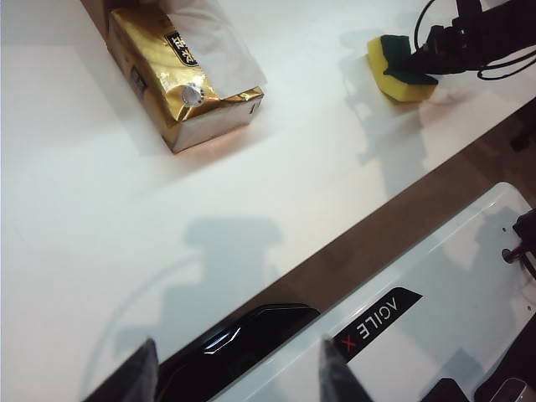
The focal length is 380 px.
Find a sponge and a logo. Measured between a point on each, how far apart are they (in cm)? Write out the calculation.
Sponge: at (403, 85), depth ≈ 50.6 cm
Logo: at (356, 337), depth ≈ 39.1 cm
Gap across the image ≈ 30.5 cm
Depth gap = 50.6 − 39.1 = 11.5 cm
Total distance = √(gap across the image² + depth gap²) = √(30.5² + 11.5²) = 32.6 cm
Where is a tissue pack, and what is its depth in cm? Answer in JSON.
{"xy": [173, 88], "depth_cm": 35.1}
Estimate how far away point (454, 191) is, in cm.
52.9
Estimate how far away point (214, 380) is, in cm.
35.1
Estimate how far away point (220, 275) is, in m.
0.366
